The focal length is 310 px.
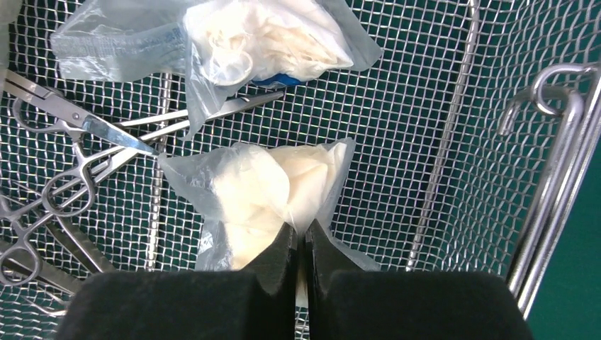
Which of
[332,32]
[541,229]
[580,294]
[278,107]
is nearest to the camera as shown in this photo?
[541,229]

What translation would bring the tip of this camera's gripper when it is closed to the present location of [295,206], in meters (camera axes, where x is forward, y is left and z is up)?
(-0.010, 0.003, 0.012)

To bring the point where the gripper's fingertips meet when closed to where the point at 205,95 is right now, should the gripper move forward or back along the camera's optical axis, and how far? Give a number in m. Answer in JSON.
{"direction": "back", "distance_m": 0.021}

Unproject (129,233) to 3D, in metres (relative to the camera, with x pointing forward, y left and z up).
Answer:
(0.178, 0.103, -0.034)

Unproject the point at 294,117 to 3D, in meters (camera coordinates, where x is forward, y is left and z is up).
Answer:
(0.164, 0.006, 0.030)

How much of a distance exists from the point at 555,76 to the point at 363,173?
0.299ft

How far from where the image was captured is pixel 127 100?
0.531 feet

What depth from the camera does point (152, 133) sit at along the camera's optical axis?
160 mm

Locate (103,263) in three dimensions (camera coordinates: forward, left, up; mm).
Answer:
(177, 118, -52)

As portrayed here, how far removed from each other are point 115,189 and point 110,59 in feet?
0.249

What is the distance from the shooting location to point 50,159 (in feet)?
0.552

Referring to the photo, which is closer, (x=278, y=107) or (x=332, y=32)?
(x=332, y=32)

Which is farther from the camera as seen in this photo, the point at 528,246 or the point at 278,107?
the point at 278,107

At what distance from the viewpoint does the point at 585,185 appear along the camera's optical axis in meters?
0.170

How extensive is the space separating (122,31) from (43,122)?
0.080 m

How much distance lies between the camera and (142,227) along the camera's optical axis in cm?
17.7

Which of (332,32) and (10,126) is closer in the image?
(332,32)

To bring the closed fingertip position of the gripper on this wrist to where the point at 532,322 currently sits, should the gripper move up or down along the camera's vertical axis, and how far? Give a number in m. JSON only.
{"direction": "down", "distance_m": 0.066}

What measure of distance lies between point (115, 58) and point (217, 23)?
0.155 feet

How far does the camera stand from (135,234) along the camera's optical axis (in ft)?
0.591

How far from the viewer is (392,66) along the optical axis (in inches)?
6.22

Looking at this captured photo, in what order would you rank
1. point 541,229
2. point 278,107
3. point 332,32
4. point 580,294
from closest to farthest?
1. point 541,229
2. point 332,32
3. point 278,107
4. point 580,294

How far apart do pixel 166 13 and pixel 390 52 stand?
0.106 m

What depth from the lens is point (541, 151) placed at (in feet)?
0.373

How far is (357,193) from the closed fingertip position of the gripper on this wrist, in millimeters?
42

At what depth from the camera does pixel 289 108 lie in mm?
163

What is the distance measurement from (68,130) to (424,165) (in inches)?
7.46
